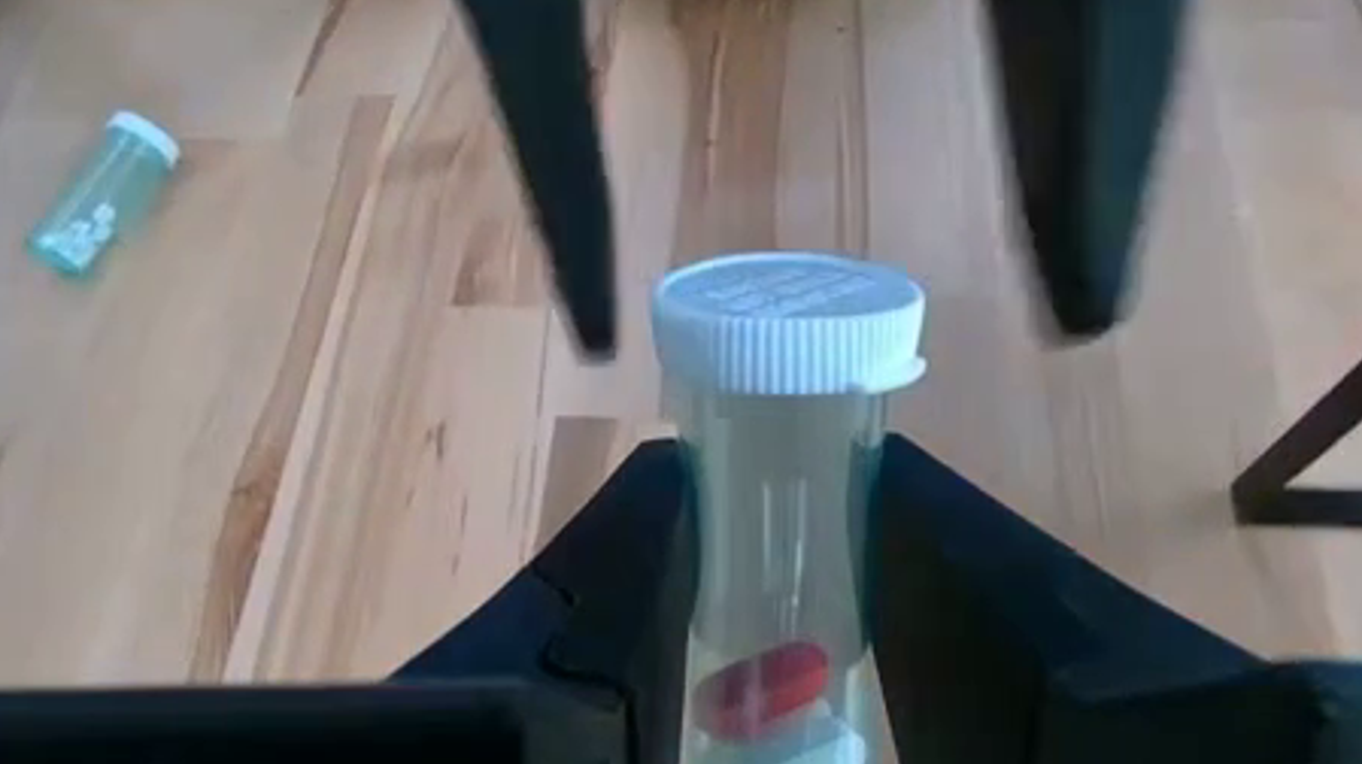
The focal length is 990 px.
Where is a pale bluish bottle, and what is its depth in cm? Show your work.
Pixel: (101, 207)
Edges: (58, 268), (156, 126)
Size in pixels = √((156 − 58)² + (268 − 126)²) = 173 px
Physical size ≈ 6.3 cm
Distance = focal length × physical size / size in pixels = 990 × 6.3 / 173 = 36.1 cm
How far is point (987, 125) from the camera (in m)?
0.355
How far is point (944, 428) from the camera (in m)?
0.300
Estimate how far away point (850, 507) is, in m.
0.098
